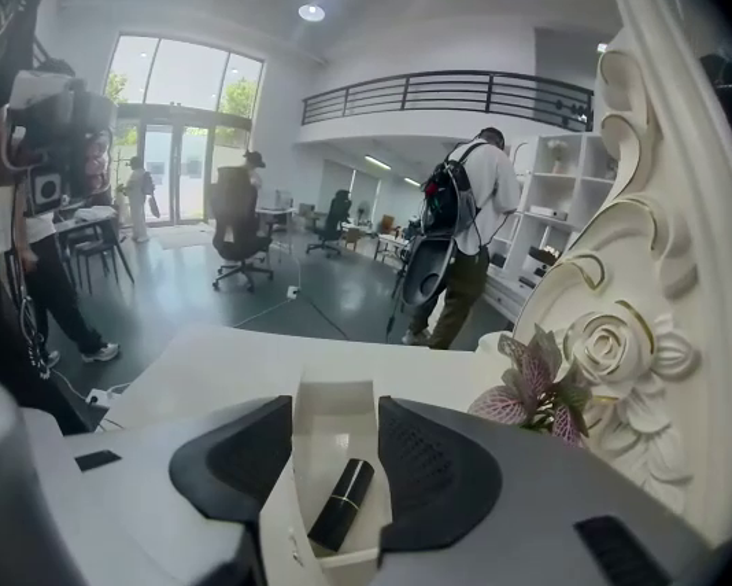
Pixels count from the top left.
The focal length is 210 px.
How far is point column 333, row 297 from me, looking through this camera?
It's roughly 86.3 inches from the lens.

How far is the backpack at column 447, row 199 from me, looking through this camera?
It's roughly 42.7 inches from the lens.

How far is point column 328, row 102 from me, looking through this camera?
It's roughly 142.9 inches from the lens.

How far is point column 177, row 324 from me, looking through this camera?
It's roughly 46.0 inches from the lens.

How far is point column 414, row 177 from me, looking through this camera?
It's roughly 184.5 inches from the lens.

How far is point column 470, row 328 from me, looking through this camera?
It's roughly 67.6 inches from the lens.

